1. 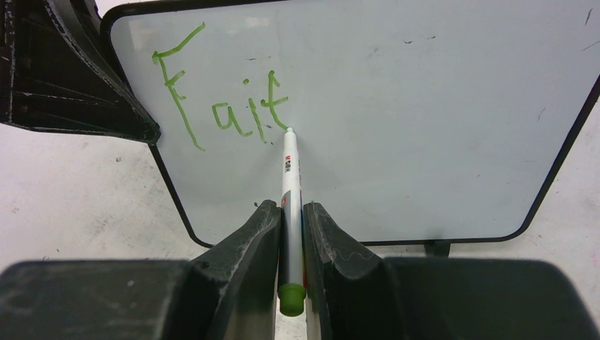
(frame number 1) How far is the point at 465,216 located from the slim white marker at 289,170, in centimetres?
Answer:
16.3
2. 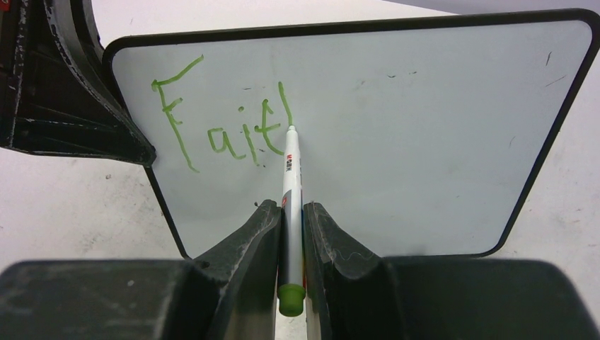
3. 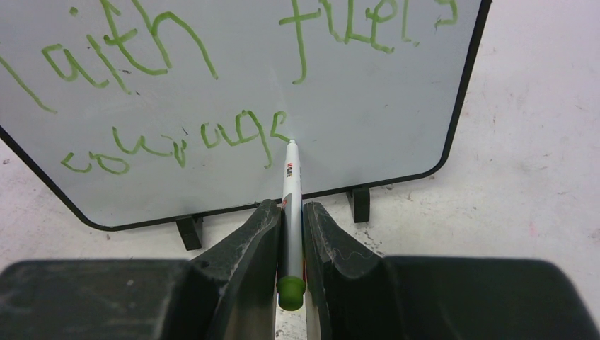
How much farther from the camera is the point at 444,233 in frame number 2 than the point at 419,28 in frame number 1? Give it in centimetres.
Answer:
9.8
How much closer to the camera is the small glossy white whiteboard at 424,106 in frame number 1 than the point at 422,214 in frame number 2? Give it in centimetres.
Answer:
5.8
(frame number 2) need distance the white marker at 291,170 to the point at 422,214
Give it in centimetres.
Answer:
13.4
